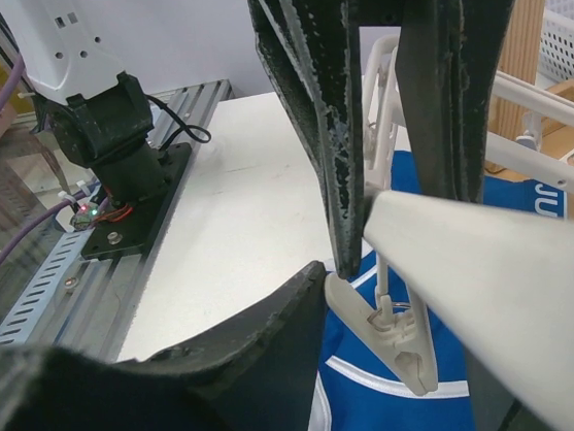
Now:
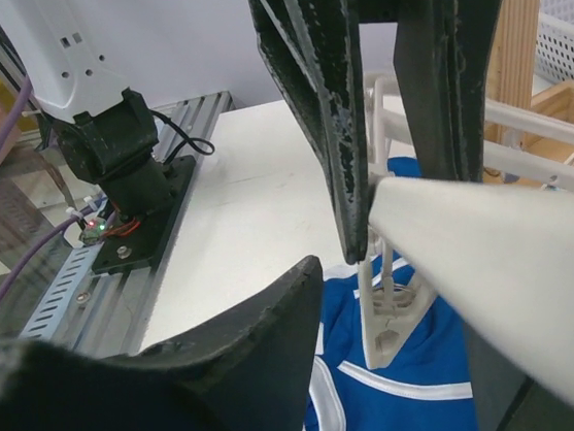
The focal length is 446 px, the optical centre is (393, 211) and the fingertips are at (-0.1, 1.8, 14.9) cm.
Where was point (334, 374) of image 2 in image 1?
[321, 369]
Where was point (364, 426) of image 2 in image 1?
[350, 422]
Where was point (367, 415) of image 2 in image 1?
[353, 411]
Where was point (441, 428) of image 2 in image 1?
[431, 427]
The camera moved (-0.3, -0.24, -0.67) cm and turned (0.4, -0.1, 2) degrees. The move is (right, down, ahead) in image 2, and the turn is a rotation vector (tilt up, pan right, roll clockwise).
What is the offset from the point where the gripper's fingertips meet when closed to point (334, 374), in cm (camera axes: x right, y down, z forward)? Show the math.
Same point in image 1: (321, 369)
Lens distortion: small
Corrected for the turn = (321, 369) rotated by (-0.4, 0.1, -2) degrees = (327, 375)
Shift in x = 327 - 334 = -7 px, too small to triangulate
Depth: about 31.8 cm
Right of the camera = (x - centre x) * depth / focal length = (334 - 393) * 31.8 / 446 = -4.2 cm
Down from the camera = (y - centre y) * depth / focal length = (374 - 211) * 31.8 / 446 = 11.6 cm
From the fingertips = (right, down, depth) - fingertips = (-4.2, 11.6, 31.8) - (-0.1, 1.8, 14.9) = (-4.1, 9.8, 16.9) cm
Between the fingers? no
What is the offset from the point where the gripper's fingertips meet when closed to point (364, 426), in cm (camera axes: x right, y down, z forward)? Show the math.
Same point in image 1: (350, 422)
Lens distortion: small
Corrected for the turn = (350, 422) rotated by (-0.4, 0.1, -2) degrees = (358, 427)
Shift in x = 358 - 364 = -6 px, too small to triangulate
Depth: about 28.8 cm
Right of the camera = (x - centre x) * depth / focal length = (364 - 393) * 28.8 / 446 = -1.9 cm
Down from the camera = (y - centre y) * depth / focal length = (426 - 211) * 28.8 / 446 = 13.9 cm
From the fingertips = (right, down, depth) - fingertips = (-1.9, 13.9, 28.8) - (-0.1, 1.8, 14.9) = (-1.8, 12.1, 13.9) cm
Between the fingers? no
